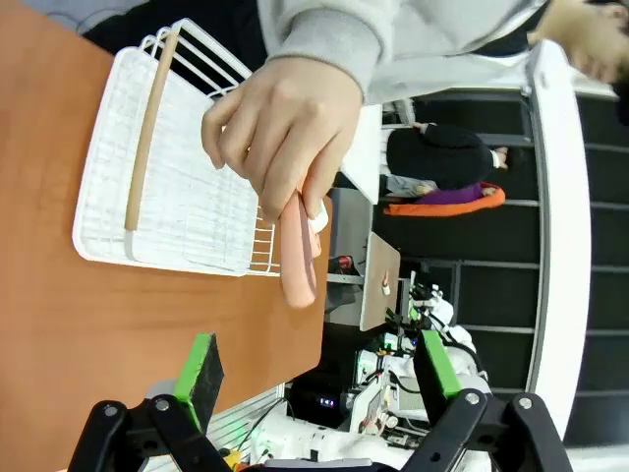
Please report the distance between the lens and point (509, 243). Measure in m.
4.180 metres
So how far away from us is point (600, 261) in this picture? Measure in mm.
3535 millimetres
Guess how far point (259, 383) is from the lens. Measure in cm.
82.9 centimetres
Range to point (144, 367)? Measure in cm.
50.0 centimetres
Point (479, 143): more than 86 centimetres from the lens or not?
Yes
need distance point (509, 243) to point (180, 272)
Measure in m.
4.552 metres
